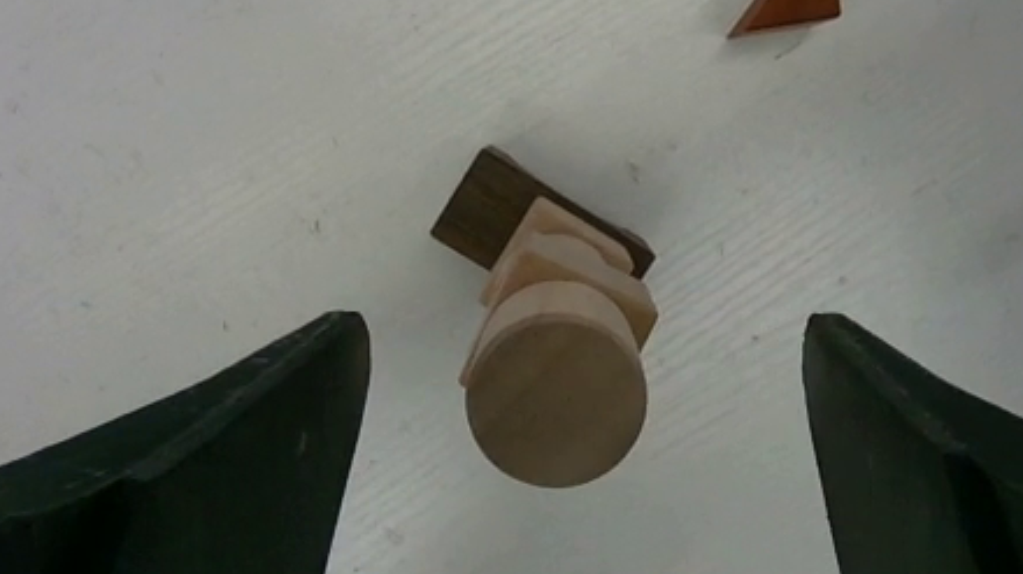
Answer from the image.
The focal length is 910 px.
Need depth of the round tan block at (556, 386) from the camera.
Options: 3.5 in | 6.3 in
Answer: 6.3 in
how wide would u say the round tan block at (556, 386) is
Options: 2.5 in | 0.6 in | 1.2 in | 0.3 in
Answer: 1.2 in
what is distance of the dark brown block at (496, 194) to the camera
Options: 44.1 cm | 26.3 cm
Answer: 26.3 cm
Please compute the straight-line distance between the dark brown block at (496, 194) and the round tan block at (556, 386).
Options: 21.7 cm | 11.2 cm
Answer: 11.2 cm
